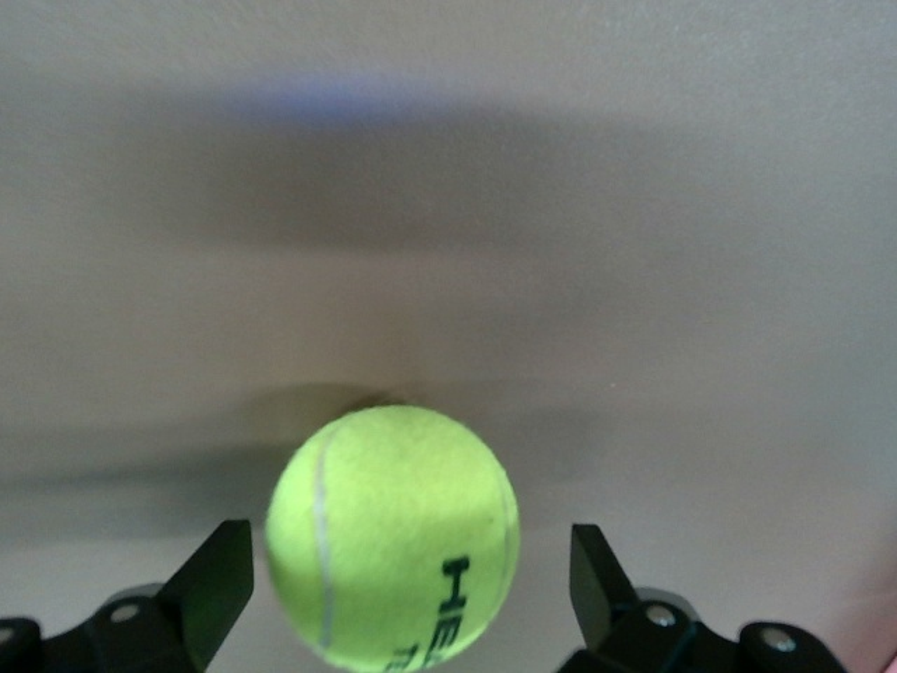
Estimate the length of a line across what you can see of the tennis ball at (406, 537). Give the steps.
Actual size ≈ 6.2 cm
Edges: (267, 553), (517, 525)
Size in pixels = √((517 − 267)² + (553 − 525)²) = 252 px
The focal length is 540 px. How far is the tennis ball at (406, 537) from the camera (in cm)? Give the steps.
Depth = focal length × actual size / size in pixels = 540 × 6.2 / 252 = 13.3 cm
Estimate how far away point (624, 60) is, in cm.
14.1
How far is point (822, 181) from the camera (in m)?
0.175
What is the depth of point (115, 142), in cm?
11.9
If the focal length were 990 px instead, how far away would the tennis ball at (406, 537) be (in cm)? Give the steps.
Depth = focal length × actual size / size in pixels = 990 × 6.2 / 252 = 24.4 cm
